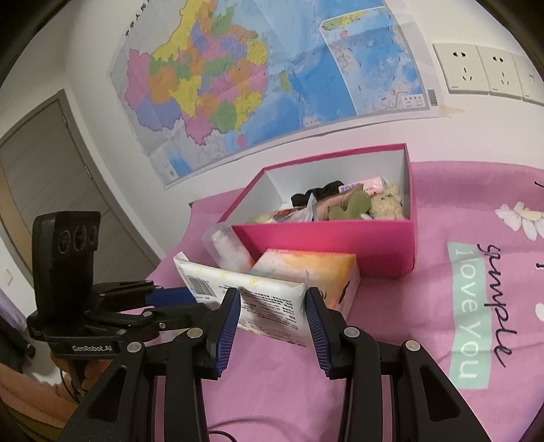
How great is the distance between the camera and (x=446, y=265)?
0.17 meters

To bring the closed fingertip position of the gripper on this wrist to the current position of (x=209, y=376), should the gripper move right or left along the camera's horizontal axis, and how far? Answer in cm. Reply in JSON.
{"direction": "left", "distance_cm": 2.4}

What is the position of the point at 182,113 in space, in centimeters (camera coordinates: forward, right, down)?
(42.7, -23.1, -31.7)

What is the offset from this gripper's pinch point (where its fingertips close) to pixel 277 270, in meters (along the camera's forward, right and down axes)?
(0.085, 0.004, -0.002)

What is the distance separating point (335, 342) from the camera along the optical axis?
67 millimetres

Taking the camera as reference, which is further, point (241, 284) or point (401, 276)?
point (401, 276)

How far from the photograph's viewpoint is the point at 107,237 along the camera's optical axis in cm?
100.8

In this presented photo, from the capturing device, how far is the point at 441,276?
0.16m

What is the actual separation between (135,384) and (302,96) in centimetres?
38.4

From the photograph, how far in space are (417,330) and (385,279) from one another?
0.07 meters

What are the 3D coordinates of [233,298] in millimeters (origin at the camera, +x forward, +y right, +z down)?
(105, -21, 32)

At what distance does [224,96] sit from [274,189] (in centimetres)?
22.6

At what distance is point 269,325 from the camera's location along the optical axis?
0.14 m

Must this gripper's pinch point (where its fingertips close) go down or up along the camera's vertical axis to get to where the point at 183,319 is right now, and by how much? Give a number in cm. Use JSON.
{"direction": "down", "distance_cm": 2.9}

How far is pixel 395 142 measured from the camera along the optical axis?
0.27m

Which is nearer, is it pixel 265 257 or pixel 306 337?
pixel 306 337

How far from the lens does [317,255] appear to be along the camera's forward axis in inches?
8.39

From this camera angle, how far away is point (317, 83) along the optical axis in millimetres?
259

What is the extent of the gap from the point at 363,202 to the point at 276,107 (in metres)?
0.25

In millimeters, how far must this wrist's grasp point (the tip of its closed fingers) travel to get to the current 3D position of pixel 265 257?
116

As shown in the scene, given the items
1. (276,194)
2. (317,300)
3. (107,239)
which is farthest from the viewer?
(107,239)

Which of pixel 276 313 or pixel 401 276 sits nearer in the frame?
pixel 276 313

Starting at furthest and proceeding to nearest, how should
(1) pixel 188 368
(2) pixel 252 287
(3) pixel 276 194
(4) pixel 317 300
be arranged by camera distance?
1. (3) pixel 276 194
2. (2) pixel 252 287
3. (4) pixel 317 300
4. (1) pixel 188 368

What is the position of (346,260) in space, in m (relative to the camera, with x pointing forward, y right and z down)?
(0.193, 0.070, 0.022)

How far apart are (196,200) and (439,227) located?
62.6 centimetres

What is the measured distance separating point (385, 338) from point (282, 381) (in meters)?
0.11

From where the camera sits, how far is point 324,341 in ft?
0.23
